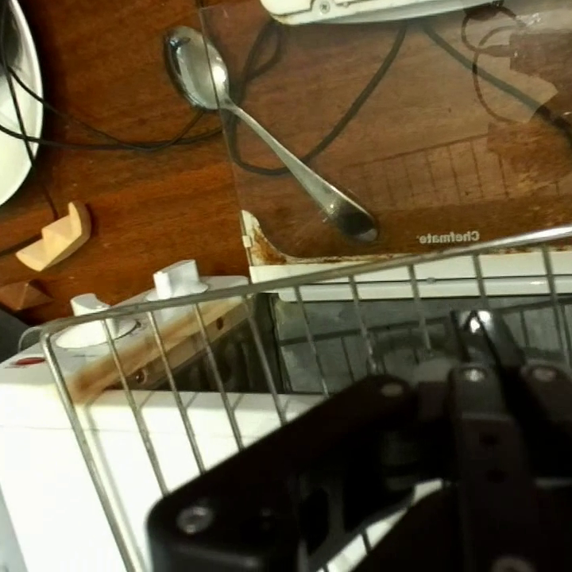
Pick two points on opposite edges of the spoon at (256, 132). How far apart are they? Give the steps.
Actual size: about 19.0 cm
Endpoints: (166, 36), (356, 239)
Size in pixels = sqrt((356 - 166)^2 + (239 - 36)^2) = 278 px
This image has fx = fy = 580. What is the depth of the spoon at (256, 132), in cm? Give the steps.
Distance from the camera = focal length * actual size / size in pixels = 580 * 19.0 / 278 = 39.6 cm
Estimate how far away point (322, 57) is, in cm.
37.4
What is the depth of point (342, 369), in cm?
41.2
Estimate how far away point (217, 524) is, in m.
0.08
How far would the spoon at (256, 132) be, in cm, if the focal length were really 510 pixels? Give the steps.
Distance from the camera = focal length * actual size / size in pixels = 510 * 19.0 / 278 = 34.9 cm
